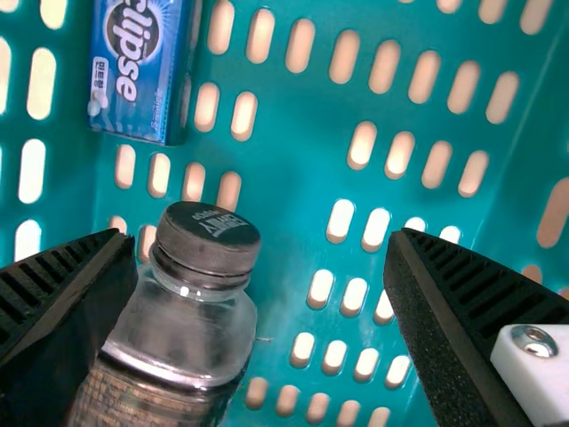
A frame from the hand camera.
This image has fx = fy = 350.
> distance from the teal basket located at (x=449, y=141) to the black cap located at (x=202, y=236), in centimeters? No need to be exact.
12 cm
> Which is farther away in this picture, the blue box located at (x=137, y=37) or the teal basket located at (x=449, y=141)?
the teal basket
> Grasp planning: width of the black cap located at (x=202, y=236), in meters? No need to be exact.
0.04 m
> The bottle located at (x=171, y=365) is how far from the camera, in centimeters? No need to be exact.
11 cm
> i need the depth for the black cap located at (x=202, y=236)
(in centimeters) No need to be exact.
12 cm
